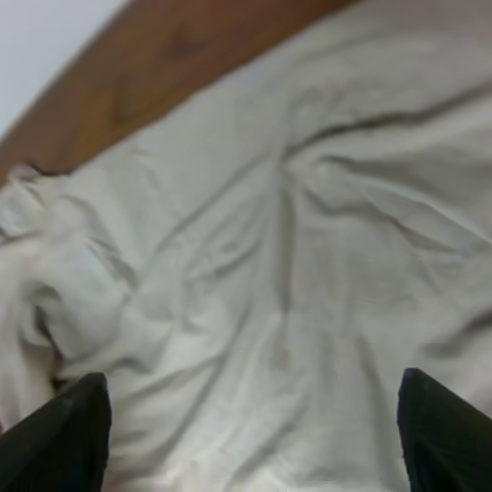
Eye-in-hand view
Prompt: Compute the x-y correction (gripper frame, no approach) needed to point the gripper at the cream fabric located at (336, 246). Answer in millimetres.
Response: 66 right and 74 down

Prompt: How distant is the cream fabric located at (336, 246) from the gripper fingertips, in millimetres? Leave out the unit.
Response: 261

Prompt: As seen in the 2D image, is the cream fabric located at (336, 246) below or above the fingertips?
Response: above

